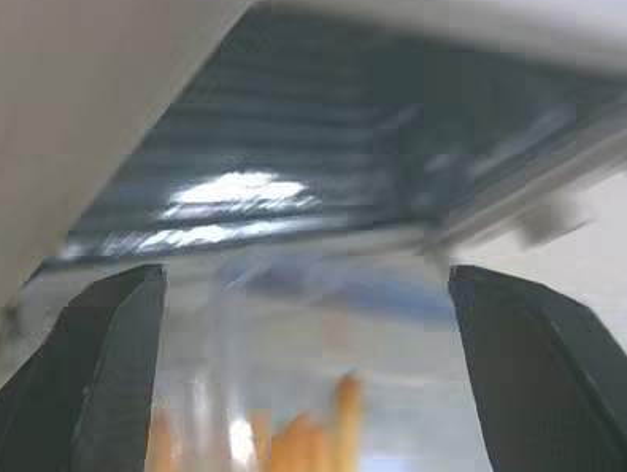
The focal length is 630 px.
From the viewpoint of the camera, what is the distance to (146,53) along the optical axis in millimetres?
80

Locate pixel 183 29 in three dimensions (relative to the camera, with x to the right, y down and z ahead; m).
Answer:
(-0.016, -0.026, 0.076)

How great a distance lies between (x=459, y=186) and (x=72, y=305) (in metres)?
0.246

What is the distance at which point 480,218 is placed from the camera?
0.971 ft

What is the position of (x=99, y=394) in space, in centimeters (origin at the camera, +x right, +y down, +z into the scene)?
(-2.2, 1.7, 6.4)

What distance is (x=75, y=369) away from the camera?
65 mm

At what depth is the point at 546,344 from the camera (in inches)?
2.85

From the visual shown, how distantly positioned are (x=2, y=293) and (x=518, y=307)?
0.119m

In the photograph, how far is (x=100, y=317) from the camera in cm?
7.3

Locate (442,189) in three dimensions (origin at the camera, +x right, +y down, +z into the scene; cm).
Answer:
(6.0, -2.2, 30.0)

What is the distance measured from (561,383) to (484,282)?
2.3 cm

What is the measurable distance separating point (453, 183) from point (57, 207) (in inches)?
8.72

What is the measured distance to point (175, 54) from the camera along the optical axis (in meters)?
0.078

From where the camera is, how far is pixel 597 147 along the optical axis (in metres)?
0.260

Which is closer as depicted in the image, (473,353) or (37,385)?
(37,385)

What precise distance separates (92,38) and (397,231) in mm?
221

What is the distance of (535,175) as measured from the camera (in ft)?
0.925

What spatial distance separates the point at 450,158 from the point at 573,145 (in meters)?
0.051

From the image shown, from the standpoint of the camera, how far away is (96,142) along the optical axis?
9.3 centimetres
